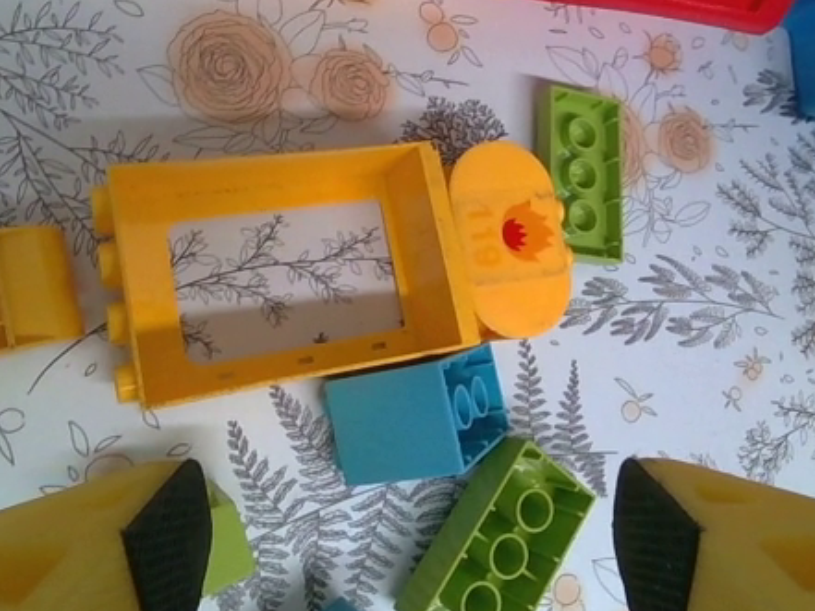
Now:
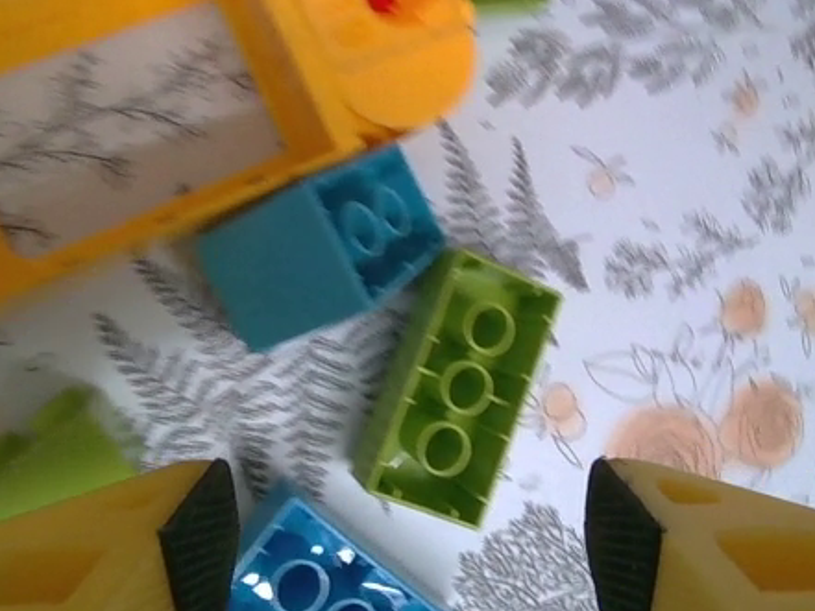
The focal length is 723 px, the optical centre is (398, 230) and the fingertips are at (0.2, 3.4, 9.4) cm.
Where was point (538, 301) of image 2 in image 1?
[577, 498]
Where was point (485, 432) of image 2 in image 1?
[511, 601]
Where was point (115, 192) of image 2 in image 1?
[270, 328]
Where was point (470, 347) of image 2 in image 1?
[517, 524]
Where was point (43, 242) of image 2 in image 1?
[208, 354]
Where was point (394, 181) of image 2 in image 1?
[484, 374]
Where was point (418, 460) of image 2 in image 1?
[459, 610]
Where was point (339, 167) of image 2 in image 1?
[457, 354]
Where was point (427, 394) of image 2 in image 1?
[472, 555]
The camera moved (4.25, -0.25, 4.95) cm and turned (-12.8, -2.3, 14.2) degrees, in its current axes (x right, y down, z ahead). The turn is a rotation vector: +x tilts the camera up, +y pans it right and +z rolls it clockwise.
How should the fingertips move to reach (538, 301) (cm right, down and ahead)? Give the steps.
Same point in image 1: (577, 498)
Lens distortion: small
Without the rotation = (577, 498) rotated by (12.8, 2.3, -14.2) degrees = (637, 277)
Shift in x = 637 - 538 = 99 px
Pixels from centre = 637 - 398 = 239 px
Depth = (focal length × move right - pixels from centre × move ahead) / shift = (723 × 4.25 - 239 × 4.95) / 99 = (3072.75 - 1183.05) / 99 = 1889.7 / 99 = 19.1 cm
Right of the camera = (x - centre x) × depth / focal length = (538 - 398) × 19.1 / 723 = 3.7 cm
Down from the camera = (y - centre y) × depth / focal length = (301 - 230) × 19.1 / 723 = 1.9 cm
Offset = (right, down, depth) - fingertips = (3.7, 1.9, 19.1) - (0.2, 3.4, 9.4) = (3.5, -1.5, 9.7) cm
Would closing now pinch that exact spot? no
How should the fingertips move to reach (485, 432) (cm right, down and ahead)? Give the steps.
Same point in image 1: (511, 601)
Lens distortion: small
Without the rotation = (511, 601) rotated by (12.8, 2.3, -14.2) degrees = (594, 380)
Shift in x = 594 - 485 = 109 px
Pixels from centre = 594 - 398 = 196 px
Depth = (focal length × move right - pixels from centre × move ahead) / shift = (723 × 4.25 - 196 × 4.95) / 109 = (3072.75 - 970.2) / 109 = 2102.55 / 109 = 19.3 cm
Right of the camera = (x - centre x) × depth / focal length = (485 - 398) × 19.3 / 723 = 2.3 cm
Down from the camera = (y - centre y) × depth / focal length = (432 - 230) × 19.3 / 723 = 5.4 cm
Offset = (right, down, depth) - fingertips = (2.3, 5.4, 19.3) - (0.2, 3.4, 9.4) = (2.1, 2.0, 9.9) cm
Would closing now pinch that exact spot? no
